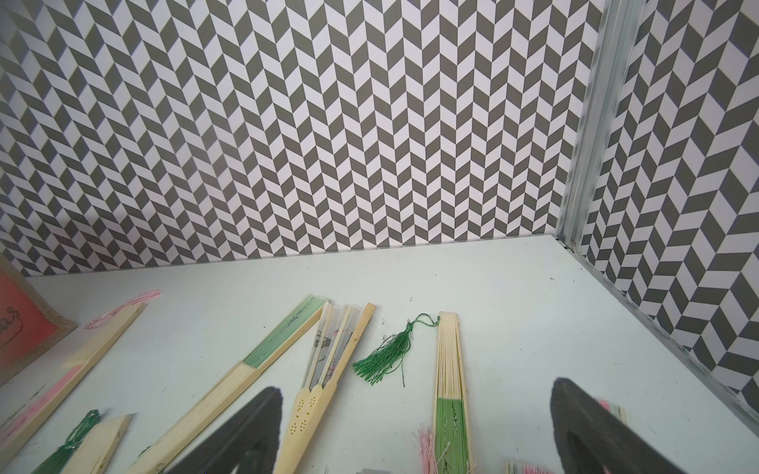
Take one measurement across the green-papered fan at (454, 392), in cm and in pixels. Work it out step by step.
Physical size ~ 2.9 cm
Opposite edges: (435, 394), (466, 392)
Size in pixels = sqrt((466 - 435)**2 + (394 - 392)**2) = 31 px
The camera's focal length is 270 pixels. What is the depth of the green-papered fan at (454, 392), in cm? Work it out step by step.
Distance from the camera = focal length * physical size / size in pixels = 270 * 2.9 / 31 = 25.3 cm
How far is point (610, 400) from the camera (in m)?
0.241
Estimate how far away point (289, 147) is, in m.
0.428
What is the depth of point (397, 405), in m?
0.243
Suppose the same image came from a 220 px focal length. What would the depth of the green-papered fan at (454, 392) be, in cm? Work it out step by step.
Distance from the camera = focal length * physical size / size in pixels = 220 * 2.9 / 31 = 20.6 cm
